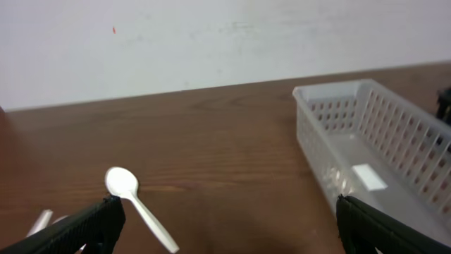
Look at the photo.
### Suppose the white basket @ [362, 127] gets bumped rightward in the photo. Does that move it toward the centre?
No.

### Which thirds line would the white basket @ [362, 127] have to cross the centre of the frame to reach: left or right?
Left.

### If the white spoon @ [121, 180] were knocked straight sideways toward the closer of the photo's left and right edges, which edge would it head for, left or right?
Left.

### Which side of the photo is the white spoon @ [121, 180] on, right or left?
Left.

